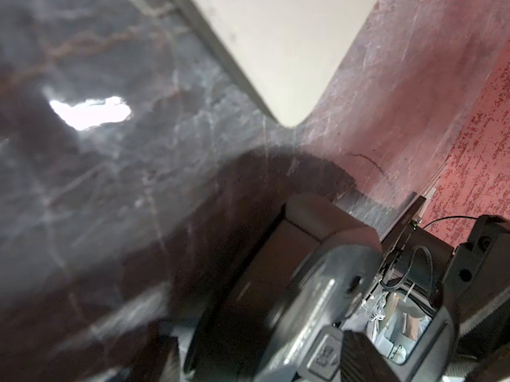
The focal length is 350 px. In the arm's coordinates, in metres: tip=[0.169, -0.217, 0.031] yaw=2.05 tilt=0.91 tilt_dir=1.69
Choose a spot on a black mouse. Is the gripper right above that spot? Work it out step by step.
Black mouse: at (268, 313)
Going straight down, the gripper lands at: (260, 350)
Gap right in the image ~ 0.001 m
Gap up in the image ~ 0.022 m
Image right, in the arm's axes = (cos(yaw), sin(yaw)) = (cos(2.05), sin(2.05)) = (-0.461, 0.887)
Image up, in the arm's axes = (-sin(yaw), cos(yaw)) = (-0.887, -0.461)
Move = gap right * image right + gap up * image up = 0.001 * (-0.461, 0.887) + 0.022 * (-0.887, -0.461) = (-0.020, -0.009) m
Target = tip + move = (0.169, -0.217) + (-0.020, -0.009) = (0.149, -0.226) m
Length of the move = sqrt((-0.020)**2 + (-0.009)**2) = 0.022 m
Lined up (within 0.02 m)? 0.022 >= 0.02, so no
